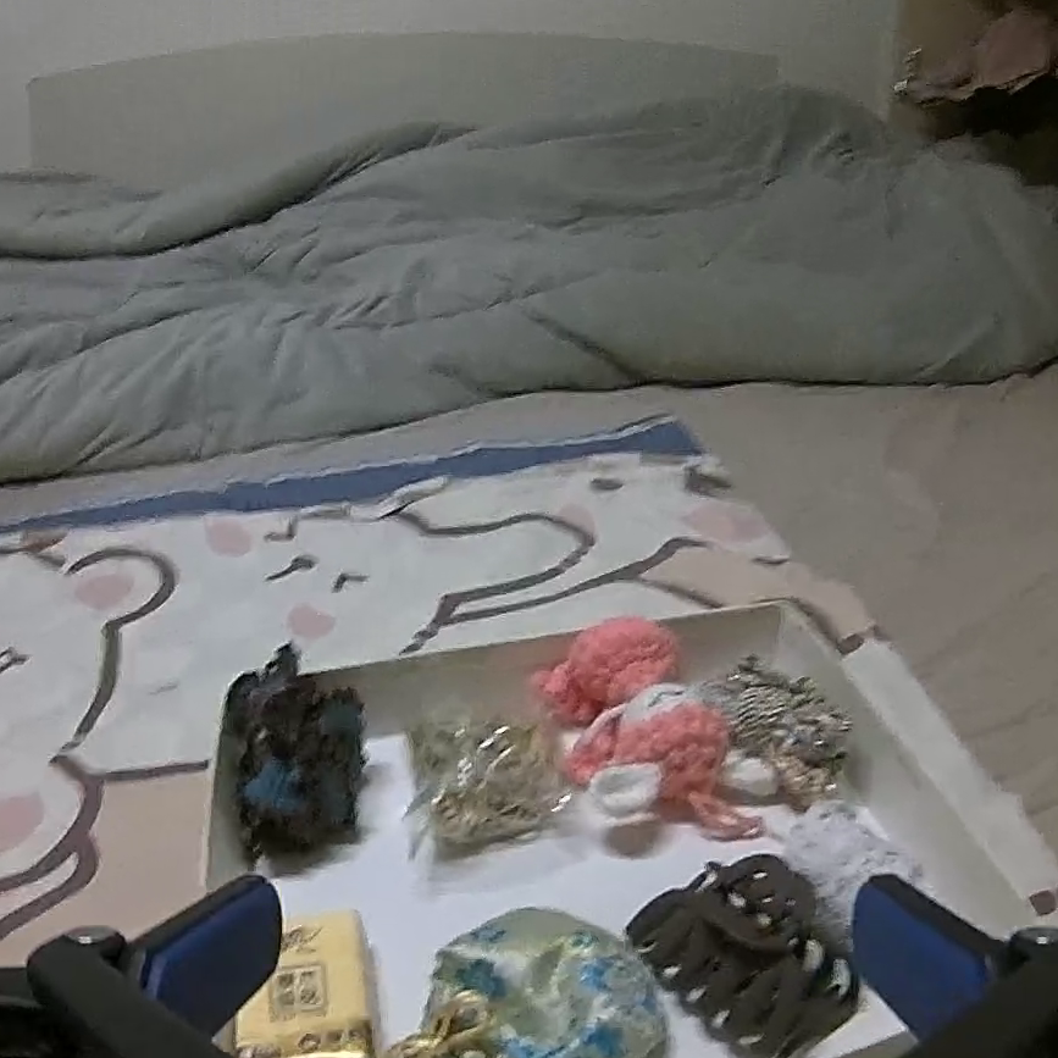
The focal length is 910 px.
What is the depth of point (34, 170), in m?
1.040
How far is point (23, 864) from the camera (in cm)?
40.1
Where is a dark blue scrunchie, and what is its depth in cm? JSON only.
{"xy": [299, 764], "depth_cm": 40.8}
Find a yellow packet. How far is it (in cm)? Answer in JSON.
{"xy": [311, 990], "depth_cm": 33.0}
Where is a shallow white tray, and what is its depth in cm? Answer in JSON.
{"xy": [869, 764], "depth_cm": 44.7}
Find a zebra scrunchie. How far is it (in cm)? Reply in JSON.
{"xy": [781, 727], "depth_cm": 45.2}
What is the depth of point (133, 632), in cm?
56.7
